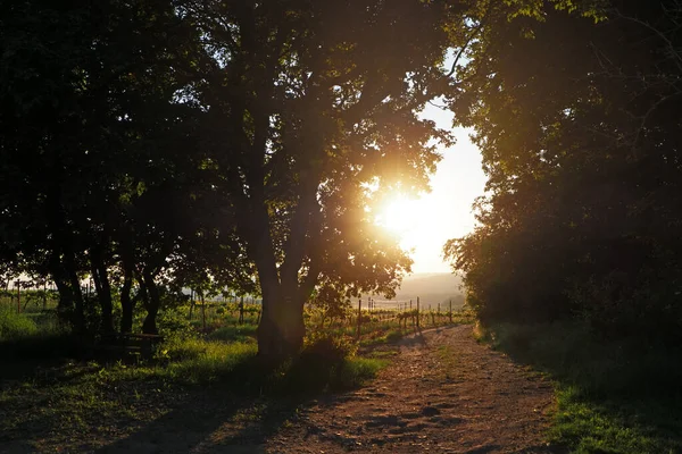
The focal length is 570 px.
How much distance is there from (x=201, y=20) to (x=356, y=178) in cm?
608

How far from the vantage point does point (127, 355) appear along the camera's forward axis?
1792cm

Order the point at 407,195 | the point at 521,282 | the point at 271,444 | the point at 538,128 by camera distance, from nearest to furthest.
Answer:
1. the point at 271,444
2. the point at 538,128
3. the point at 407,195
4. the point at 521,282

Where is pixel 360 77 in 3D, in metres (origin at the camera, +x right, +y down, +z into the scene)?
(0.59, -4.43, 16.88)

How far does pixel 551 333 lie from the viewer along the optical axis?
854 inches

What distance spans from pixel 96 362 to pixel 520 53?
588 inches

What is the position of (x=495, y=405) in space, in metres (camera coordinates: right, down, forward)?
(3.24, 3.77, 11.98)

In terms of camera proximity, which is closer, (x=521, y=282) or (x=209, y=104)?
(x=209, y=104)

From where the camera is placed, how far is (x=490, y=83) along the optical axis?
52.2 feet

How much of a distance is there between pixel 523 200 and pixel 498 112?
6311 millimetres

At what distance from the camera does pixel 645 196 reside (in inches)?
490

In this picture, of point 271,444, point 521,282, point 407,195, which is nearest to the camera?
point 271,444

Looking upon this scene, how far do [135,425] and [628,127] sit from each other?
11.8m

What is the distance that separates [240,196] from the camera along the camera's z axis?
52.6 feet

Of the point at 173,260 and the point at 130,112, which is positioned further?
the point at 173,260

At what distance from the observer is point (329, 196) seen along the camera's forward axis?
22062mm

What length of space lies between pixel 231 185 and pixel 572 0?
31.5ft

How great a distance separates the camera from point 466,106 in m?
15.3

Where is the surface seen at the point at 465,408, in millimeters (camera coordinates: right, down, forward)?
(2619, 3814, 11969)

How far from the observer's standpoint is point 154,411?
10.9 m

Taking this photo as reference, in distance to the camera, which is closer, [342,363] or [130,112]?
[130,112]

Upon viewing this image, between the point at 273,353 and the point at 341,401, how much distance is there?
348 cm

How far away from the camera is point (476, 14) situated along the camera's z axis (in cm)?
1566
